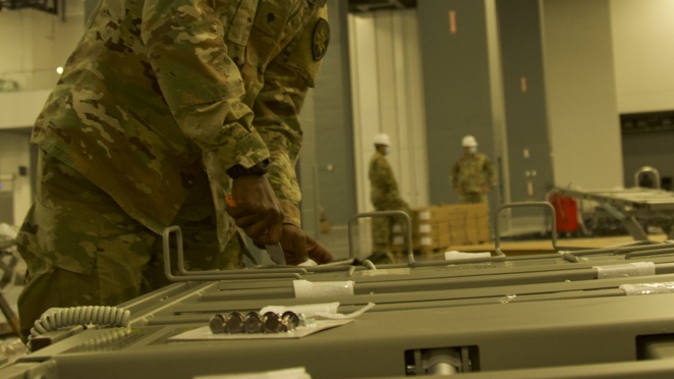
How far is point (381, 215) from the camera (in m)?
2.22
